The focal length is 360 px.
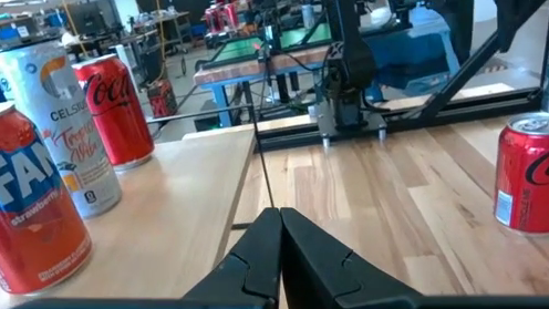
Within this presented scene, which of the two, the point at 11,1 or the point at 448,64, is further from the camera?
the point at 11,1

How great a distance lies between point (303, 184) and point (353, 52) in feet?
0.853

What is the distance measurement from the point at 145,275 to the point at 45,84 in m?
0.169

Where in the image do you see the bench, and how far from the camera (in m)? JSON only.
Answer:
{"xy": [412, 204], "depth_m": 0.499}

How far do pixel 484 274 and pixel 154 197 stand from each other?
33.8cm

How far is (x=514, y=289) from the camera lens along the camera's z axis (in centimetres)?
35.1

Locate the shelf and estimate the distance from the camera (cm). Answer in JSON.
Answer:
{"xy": [173, 199], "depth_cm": 32.3}

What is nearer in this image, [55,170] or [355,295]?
[355,295]

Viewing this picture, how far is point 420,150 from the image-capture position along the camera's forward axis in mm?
639

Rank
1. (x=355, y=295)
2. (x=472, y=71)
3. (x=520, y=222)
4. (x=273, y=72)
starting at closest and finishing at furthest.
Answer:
(x=355, y=295), (x=520, y=222), (x=472, y=71), (x=273, y=72)

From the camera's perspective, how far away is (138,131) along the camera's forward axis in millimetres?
406

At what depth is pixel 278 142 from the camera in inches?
29.31

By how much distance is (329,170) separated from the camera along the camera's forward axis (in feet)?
2.068

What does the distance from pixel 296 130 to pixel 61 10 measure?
16.928 feet

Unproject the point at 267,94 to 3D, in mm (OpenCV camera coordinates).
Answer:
(-64, -481, 2914)

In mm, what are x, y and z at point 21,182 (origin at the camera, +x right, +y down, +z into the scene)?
(-155, 17, 207)

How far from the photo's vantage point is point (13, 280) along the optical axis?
0.219m

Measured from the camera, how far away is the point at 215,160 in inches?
15.31

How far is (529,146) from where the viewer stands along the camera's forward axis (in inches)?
14.61
